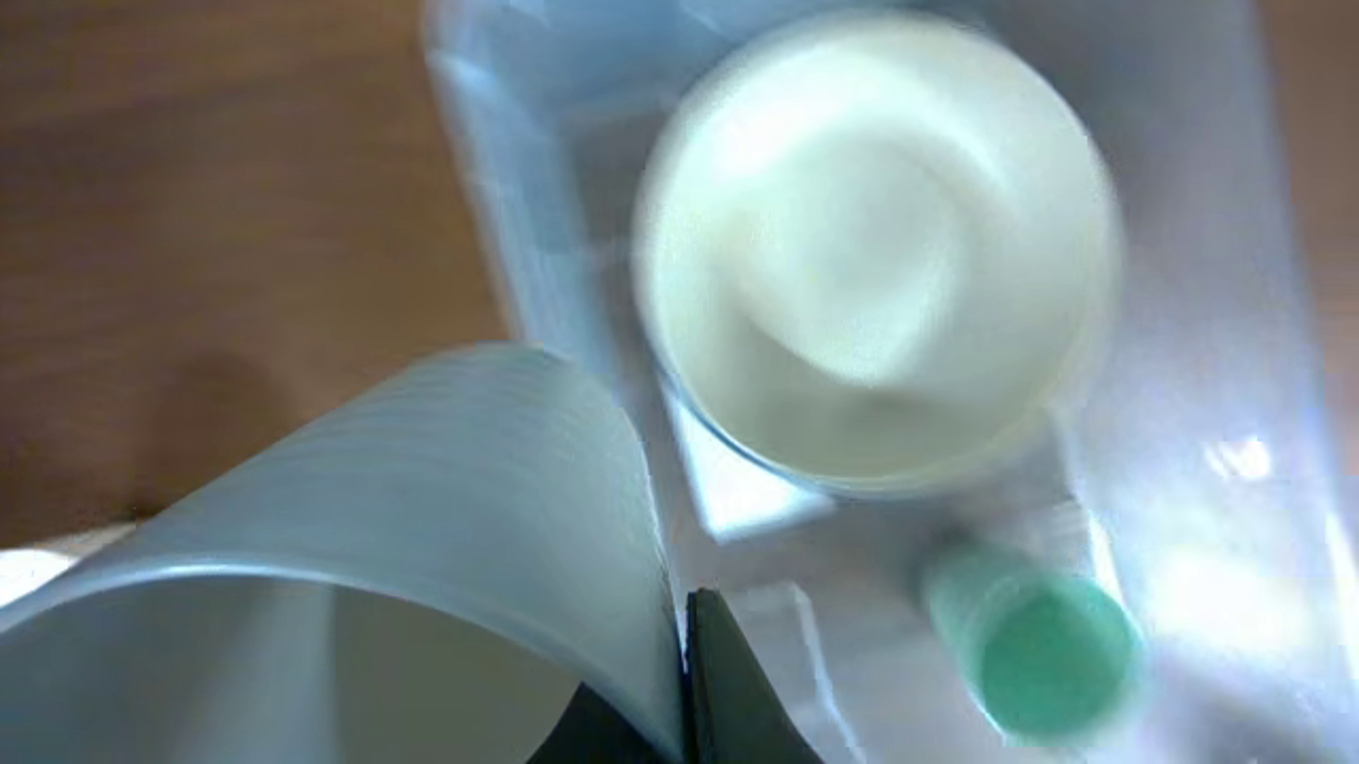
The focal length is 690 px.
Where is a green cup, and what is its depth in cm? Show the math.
Position in the image: (1035, 629)
Endpoints: (963, 673), (1105, 592)
Size in the image = sqrt((1105 - 963)**2 + (673 - 592)**2) = 163 px
True size ~ 7.1 cm
Depth = focal length * true size / size in the image = 690 * 7.1 / 163 = 30.1 cm
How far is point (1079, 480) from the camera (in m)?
0.388
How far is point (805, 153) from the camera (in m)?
0.336
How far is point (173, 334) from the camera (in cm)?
38.0
